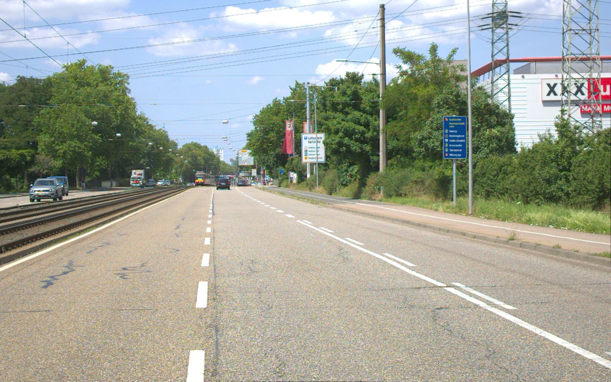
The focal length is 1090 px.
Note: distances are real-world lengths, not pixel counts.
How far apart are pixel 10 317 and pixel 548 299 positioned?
6423mm

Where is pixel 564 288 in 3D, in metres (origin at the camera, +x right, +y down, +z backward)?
(3.52, 1.36, -14.70)

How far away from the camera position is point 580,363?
29.1 ft

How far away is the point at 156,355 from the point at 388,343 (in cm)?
212

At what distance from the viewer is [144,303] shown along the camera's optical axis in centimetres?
1309

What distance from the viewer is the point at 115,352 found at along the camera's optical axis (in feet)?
31.1

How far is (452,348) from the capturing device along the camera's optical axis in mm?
9700

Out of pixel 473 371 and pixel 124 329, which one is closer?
pixel 473 371

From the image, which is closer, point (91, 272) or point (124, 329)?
point (124, 329)

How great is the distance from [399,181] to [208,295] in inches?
1856

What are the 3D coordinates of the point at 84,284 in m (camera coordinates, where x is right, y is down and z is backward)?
(-3.08, 1.36, -15.37)

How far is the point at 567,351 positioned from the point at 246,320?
11.7 feet

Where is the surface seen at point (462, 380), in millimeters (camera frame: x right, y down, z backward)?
(1191, 1438, -8150)

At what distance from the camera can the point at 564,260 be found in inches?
765

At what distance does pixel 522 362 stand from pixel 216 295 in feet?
18.8

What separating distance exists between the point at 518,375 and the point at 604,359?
1097mm

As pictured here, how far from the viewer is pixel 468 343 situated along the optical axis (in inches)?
393

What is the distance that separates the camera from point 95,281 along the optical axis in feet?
51.6

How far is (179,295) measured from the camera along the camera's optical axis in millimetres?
13862

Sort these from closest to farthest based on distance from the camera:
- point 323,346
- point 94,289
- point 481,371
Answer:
1. point 481,371
2. point 323,346
3. point 94,289

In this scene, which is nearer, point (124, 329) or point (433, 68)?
point (124, 329)

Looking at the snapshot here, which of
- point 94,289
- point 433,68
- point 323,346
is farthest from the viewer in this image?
point 433,68

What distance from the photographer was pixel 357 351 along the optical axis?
31.2ft
